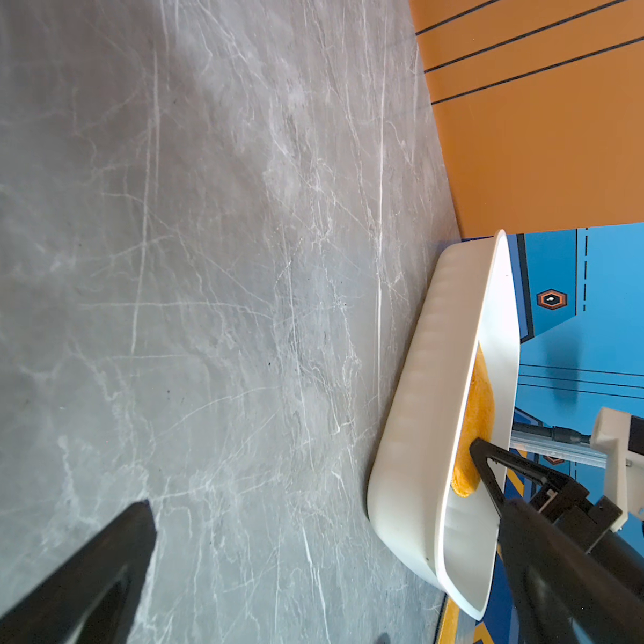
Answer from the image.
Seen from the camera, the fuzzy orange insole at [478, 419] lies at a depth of 35.8 centimeters.
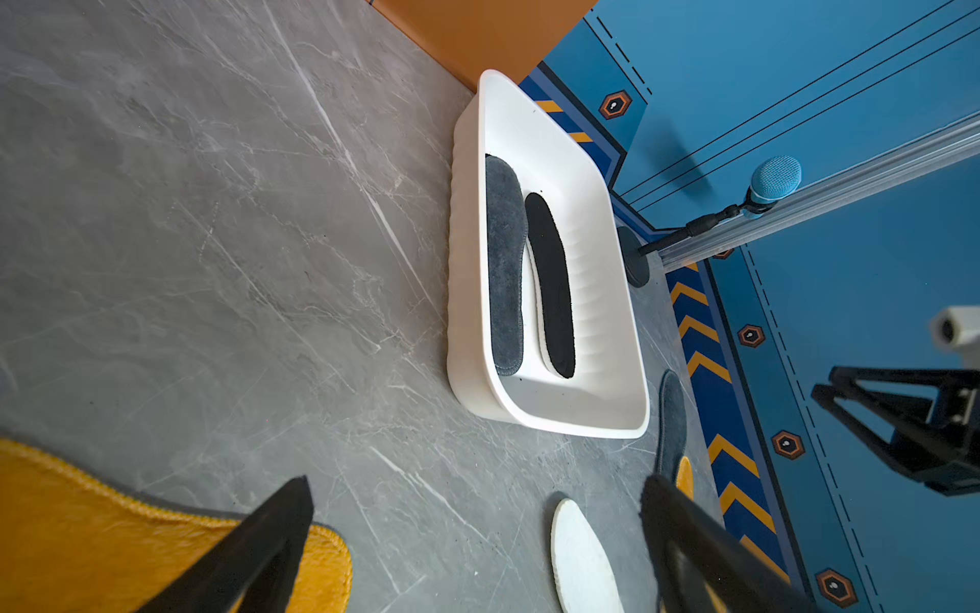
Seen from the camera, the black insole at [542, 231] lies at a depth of 44.7 centimeters.
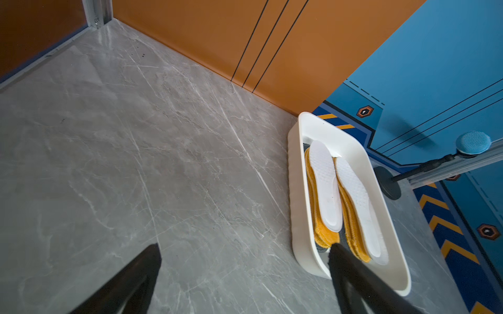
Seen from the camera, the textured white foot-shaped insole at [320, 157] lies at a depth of 43.3 centimeters.
